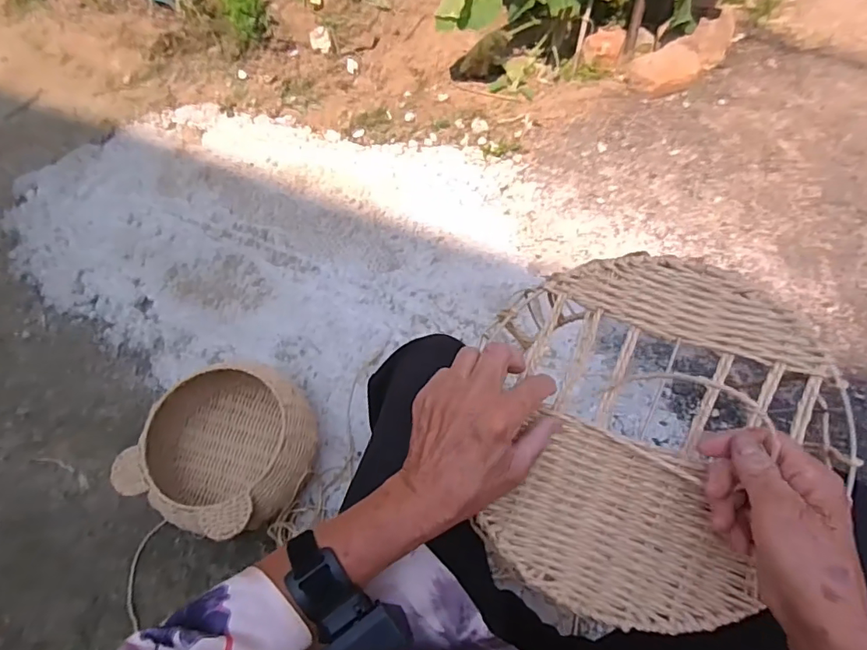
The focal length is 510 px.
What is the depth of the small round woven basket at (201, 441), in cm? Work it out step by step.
Edge pixels: (279, 372), (171, 524)
Actual span ≈ 32.2 cm
Span in the image = √((279 − 171)² + (524 − 372)²) = 186 px
Distance = focal length × actual span ÷ span in the image = 510 × 32.2 ÷ 186 = 88.3 cm
